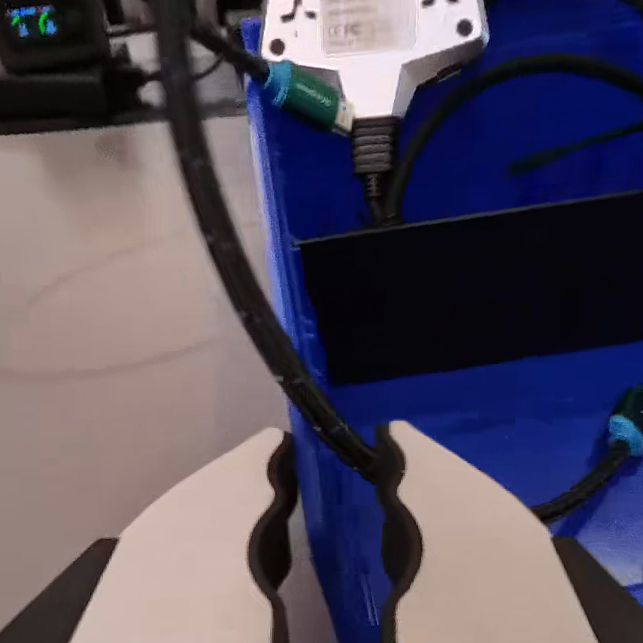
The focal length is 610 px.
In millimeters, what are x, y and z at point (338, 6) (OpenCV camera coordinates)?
(8, -114, 278)

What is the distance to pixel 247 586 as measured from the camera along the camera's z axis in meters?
0.078

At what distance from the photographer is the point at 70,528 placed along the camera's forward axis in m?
0.225

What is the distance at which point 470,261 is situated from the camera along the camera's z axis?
23.3 centimetres

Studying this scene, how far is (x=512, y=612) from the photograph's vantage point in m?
0.072

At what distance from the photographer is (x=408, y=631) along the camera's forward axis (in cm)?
6.9

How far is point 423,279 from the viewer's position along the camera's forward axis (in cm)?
23.6

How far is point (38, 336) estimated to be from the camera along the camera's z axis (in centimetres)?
31.6

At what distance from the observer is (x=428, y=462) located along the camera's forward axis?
10.8 centimetres

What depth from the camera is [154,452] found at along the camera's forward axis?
0.254 meters
